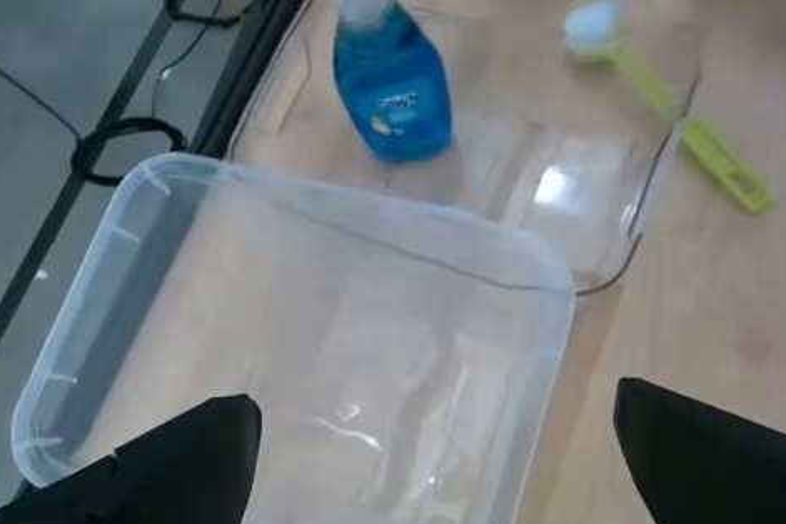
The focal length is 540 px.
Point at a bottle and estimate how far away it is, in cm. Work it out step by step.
Pixel: (391, 84)
Endpoints: (336, 80), (446, 80)
Apparent size = 446 - 336 = 110 px
Actual size: about 7.4 cm
Distance = focal length * actual size / apparent size = 540 * 7.4 / 110 = 36.3 cm
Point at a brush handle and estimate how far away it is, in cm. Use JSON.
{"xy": [736, 176], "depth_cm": 36.4}
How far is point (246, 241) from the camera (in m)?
0.45
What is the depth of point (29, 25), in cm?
195.5
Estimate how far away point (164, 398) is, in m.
0.43
